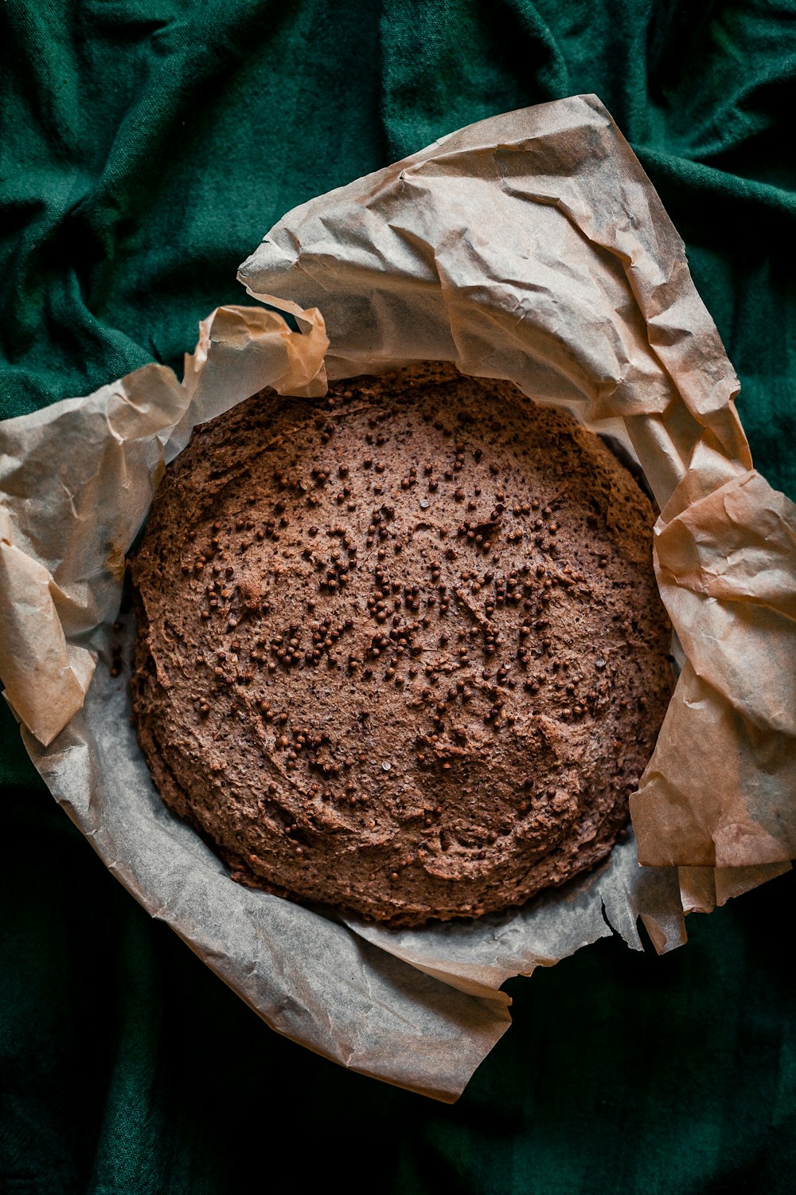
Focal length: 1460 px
The depth at the brown round bread is 0.532 m.
To fit around the brown round bread, the fingers should spread 0.205 m.
